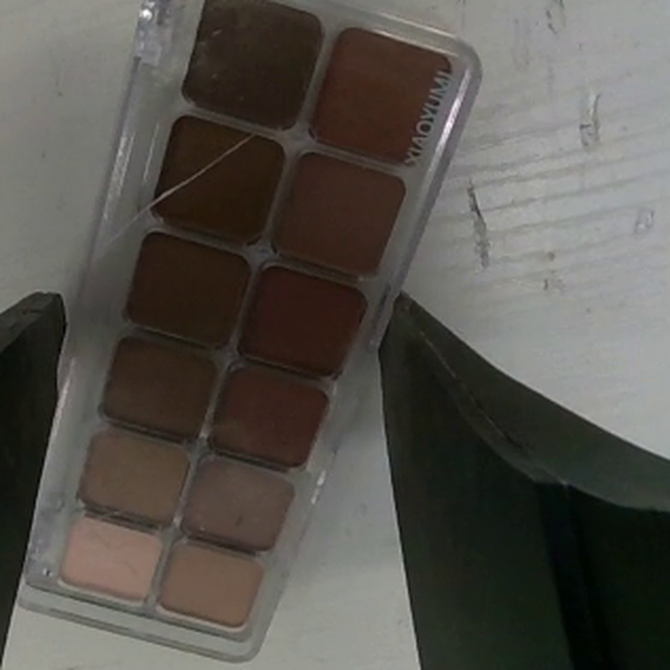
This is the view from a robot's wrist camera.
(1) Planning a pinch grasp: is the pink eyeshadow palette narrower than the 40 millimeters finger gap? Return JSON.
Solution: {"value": false}
